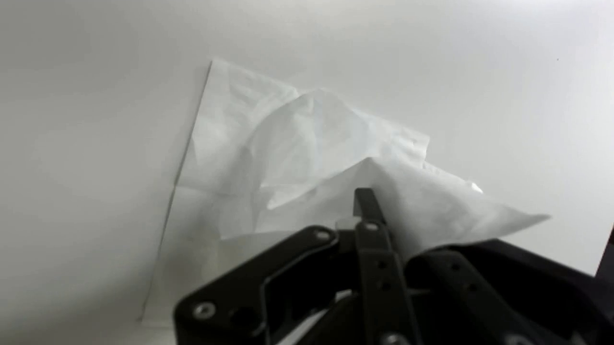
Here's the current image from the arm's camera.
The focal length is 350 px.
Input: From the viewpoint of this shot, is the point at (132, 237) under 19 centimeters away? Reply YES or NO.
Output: NO
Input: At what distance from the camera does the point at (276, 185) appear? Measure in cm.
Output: roughly 27.7 centimeters
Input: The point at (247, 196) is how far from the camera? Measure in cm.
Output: roughly 27.3 centimeters
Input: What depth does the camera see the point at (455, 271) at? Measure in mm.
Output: roughly 95 millimeters
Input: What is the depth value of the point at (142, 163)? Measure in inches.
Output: roughly 9.4 inches
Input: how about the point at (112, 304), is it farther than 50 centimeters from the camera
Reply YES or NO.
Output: NO
